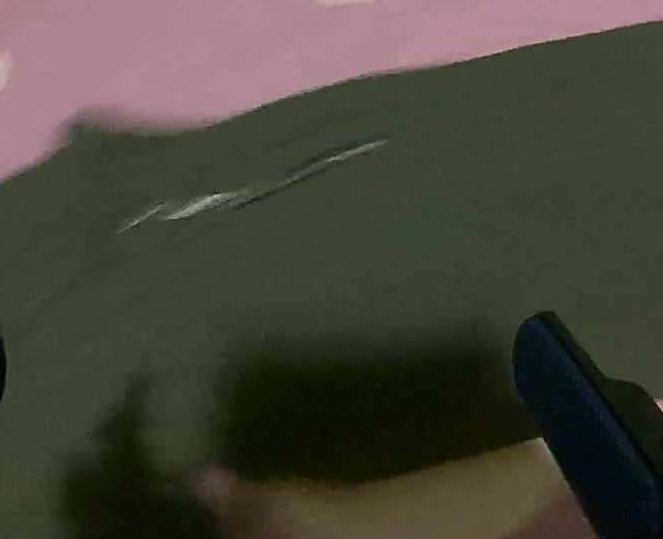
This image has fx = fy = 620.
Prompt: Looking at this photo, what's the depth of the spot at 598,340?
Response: 18.2 centimeters

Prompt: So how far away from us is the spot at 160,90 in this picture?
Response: 34.5 centimeters

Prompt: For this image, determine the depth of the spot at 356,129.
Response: 27.0 centimeters

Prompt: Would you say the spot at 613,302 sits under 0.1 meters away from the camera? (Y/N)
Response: N

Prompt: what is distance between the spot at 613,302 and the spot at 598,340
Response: 1.4 centimeters

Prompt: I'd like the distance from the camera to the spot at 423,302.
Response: 21.2 centimeters

